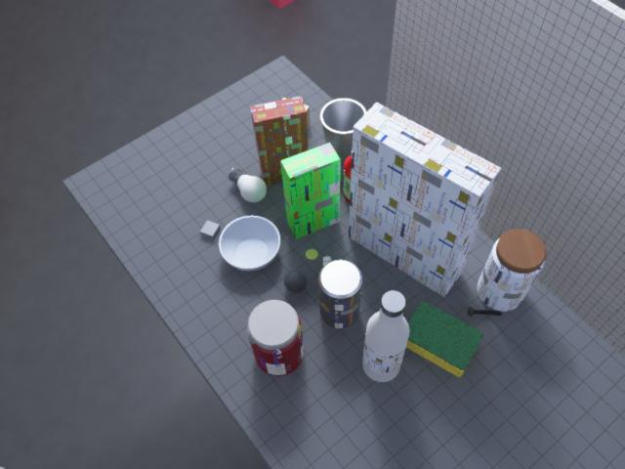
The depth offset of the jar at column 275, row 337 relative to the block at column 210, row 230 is -22.9cm.
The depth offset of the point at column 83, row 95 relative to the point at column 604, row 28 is 146.1cm.
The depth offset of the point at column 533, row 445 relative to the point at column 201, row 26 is -184.0cm.
